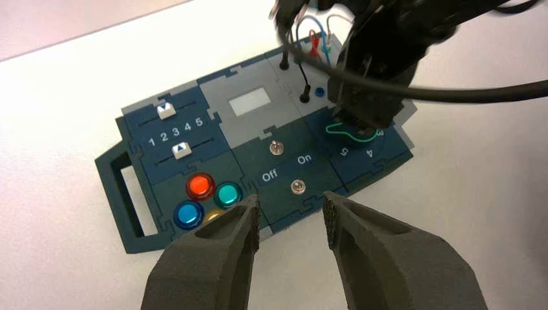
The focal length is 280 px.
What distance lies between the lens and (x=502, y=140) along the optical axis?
0.45 metres

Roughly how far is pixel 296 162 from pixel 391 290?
25.8cm

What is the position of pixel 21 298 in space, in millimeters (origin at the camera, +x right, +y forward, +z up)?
(-308, 339, -173)

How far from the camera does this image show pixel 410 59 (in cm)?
22.6

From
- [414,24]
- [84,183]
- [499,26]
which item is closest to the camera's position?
[414,24]

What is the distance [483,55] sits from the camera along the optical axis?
50.9 cm

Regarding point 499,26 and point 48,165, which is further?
point 499,26

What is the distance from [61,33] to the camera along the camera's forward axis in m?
0.46

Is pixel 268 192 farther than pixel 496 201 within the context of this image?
No

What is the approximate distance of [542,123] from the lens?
1.526ft

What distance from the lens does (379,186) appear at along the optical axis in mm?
416

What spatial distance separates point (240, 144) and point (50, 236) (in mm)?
283

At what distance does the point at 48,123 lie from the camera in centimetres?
42.0

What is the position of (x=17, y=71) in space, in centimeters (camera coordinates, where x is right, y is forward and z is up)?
(-41.0, 44.4, 13.7)

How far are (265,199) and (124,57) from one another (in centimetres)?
35.5

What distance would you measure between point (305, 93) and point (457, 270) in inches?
12.14

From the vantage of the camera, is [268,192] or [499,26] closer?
[268,192]

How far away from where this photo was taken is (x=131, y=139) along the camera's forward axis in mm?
329

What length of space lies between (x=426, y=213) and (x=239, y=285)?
0.39 metres

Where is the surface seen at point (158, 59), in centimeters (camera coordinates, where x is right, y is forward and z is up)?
(-19.3, 46.7, 16.3)

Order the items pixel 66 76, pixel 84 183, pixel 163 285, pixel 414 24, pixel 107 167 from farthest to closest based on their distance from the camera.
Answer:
pixel 66 76 > pixel 84 183 > pixel 107 167 > pixel 414 24 > pixel 163 285

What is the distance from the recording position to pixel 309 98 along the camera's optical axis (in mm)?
360

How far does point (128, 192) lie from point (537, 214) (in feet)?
1.91
